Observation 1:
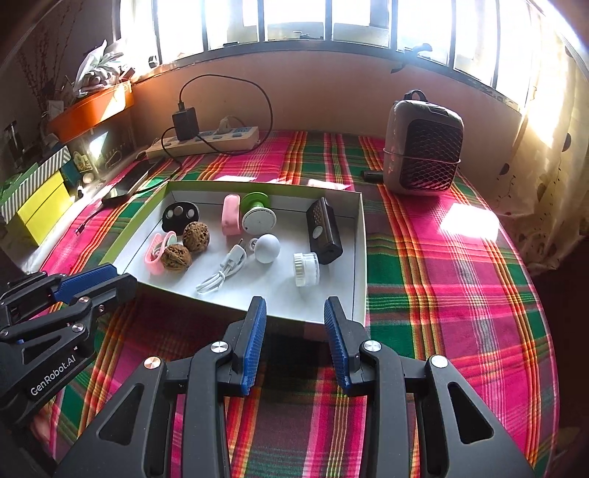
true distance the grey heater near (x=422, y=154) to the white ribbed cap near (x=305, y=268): 208 millimeters
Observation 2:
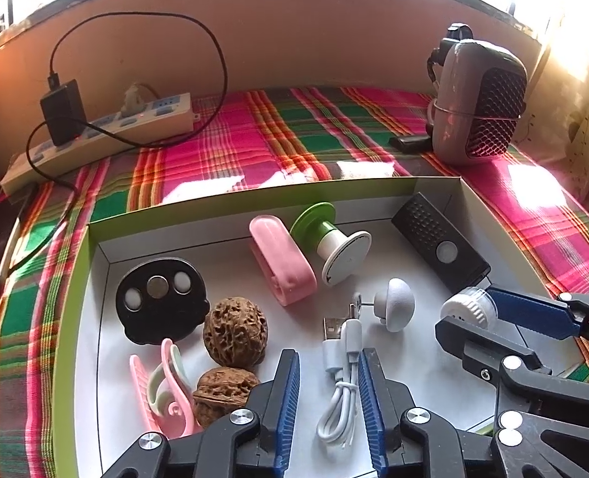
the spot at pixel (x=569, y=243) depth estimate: 206 millimeters
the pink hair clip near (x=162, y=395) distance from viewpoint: 105 millimeters
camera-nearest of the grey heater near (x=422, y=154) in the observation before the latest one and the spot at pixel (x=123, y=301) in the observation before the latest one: The spot at pixel (x=123, y=301) in the observation before the latest one
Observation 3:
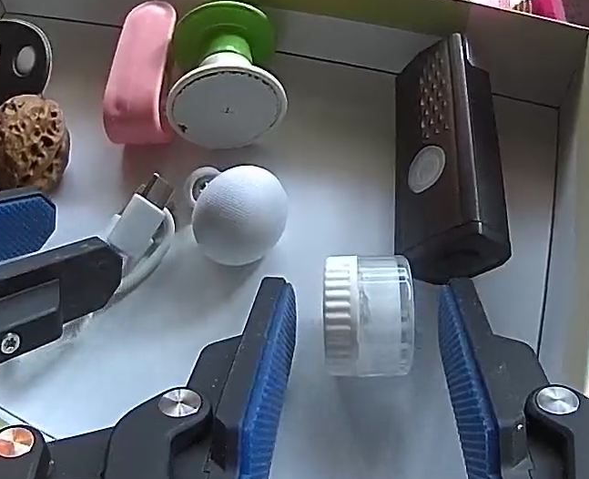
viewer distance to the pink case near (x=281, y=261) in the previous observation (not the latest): 144 millimeters
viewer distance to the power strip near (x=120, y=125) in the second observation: 274 millimeters
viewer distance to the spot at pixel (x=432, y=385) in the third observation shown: 129 millimeters
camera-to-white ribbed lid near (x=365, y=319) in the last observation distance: 112 millimeters
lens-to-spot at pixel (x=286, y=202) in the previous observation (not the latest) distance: 172 millimeters
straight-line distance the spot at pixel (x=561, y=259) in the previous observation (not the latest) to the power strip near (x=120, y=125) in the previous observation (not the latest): 450 millimeters
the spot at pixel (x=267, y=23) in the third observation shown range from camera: 160 millimeters
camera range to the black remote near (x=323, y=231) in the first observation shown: 197 millimeters
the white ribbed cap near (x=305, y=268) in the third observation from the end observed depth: 172 millimeters
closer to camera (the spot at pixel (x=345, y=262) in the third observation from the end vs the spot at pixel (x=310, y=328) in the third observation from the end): The spot at pixel (x=310, y=328) in the third observation from the end
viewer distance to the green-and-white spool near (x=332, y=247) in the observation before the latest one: 146 millimeters
